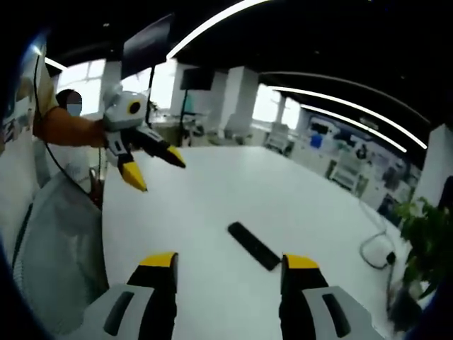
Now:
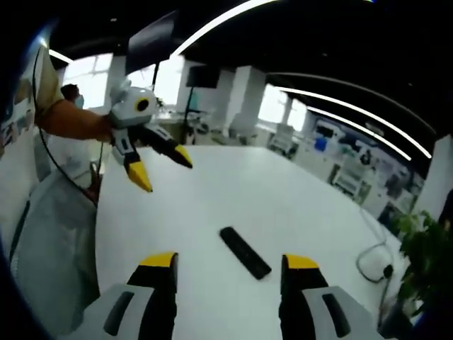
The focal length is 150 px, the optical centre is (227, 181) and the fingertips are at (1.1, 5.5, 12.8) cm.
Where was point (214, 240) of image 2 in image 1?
[220, 236]
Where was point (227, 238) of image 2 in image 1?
[235, 233]
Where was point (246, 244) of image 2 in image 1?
[255, 238]
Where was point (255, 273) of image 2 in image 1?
[265, 264]
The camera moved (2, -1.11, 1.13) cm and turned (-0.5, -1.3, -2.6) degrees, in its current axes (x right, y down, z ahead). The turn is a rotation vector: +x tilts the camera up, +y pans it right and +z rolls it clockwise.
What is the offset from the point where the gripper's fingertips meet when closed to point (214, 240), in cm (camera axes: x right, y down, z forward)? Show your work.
Match in image 1: (220, 236)
Lens distortion: small
Corrected for the turn = (220, 236) rotated by (0.5, 1.3, 2.6) degrees = (221, 234)
Disparity in x = 221 - 214 = 7 px, too small to triangulate
Depth ≈ 32.0 cm
Right of the camera ≈ -3.1 cm
Down from the camera ≈ 13.4 cm
Offset = (right, down, depth) - fingertips = (-3.1, 13.4, 32.0) - (1.1, 5.5, 12.8) = (-4.2, 7.9, 19.2) cm
If I closed now, would that point be between the fingertips? no
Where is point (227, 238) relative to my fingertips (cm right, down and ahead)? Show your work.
Match in image 1: (235, 233)
Lens distortion: small
Corrected for the turn = (235, 233) rotated by (0.5, 1.3, 2.6) degrees = (236, 232)
Disparity in x = 236 - 227 = 9 px, too small to triangulate
Depth ≈ 32.2 cm
Right of the camera ≈ 0.0 cm
Down from the camera ≈ 12.9 cm
Offset = (right, down, depth) - fingertips = (0.0, 12.9, 32.2) - (1.1, 5.5, 12.8) = (-1.1, 7.4, 19.4) cm
If I closed now, would that point be between the fingertips? no
